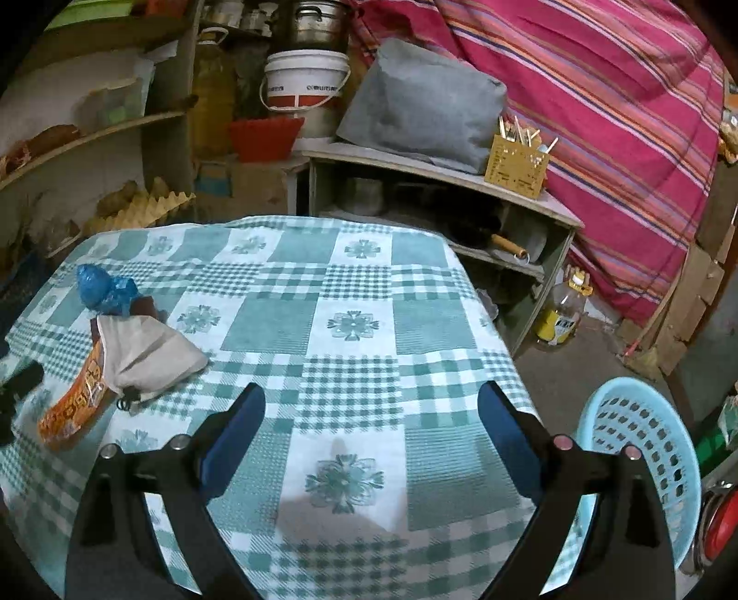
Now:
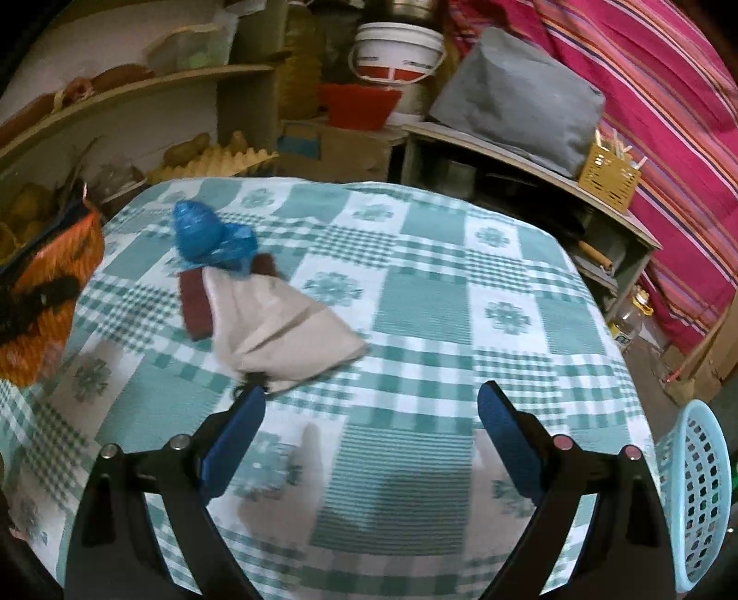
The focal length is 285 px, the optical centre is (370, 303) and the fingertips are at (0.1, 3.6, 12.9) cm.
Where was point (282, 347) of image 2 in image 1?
[144, 366]
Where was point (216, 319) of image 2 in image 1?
[104, 352]
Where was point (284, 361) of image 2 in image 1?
[145, 376]
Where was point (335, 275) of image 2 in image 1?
[202, 307]
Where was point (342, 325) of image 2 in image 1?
[190, 346]
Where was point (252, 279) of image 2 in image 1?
[130, 320]
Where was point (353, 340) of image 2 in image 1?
[193, 356]
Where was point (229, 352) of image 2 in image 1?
[112, 374]
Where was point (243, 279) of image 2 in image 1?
[124, 320]
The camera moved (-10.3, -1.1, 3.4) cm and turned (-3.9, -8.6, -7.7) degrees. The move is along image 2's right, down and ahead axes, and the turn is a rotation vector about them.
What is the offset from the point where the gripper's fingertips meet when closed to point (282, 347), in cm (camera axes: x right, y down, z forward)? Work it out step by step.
Match in image 1: (144, 366)
Lens distortion: too large to triangulate
Depth by eye ≈ 16.2 cm
Right of the camera ≈ -5.2 cm
Down from the camera ≈ 2.6 cm
Offset = (right, down, depth) - fingertips = (-5.2, 2.6, 16.2) - (0.1, 3.6, 12.9) = (-5.3, -1.0, 3.3) cm
Between the fingers? no
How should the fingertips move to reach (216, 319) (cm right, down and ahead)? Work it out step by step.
Match in image 1: (104, 352)
Lens distortion: too large to triangulate
Depth by eye ≈ 15.5 cm
Right of the camera ≈ -9.4 cm
Down from the camera ≈ 1.0 cm
Offset = (right, down, depth) - fingertips = (-9.4, 1.0, 15.5) - (0.1, 3.6, 12.9) = (-9.5, -2.6, 2.6) cm
Between the fingers? no
